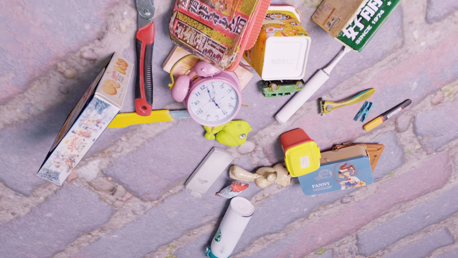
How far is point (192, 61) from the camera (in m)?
0.62
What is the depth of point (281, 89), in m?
0.66
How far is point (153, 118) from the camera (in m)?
0.67
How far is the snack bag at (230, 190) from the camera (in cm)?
81.9
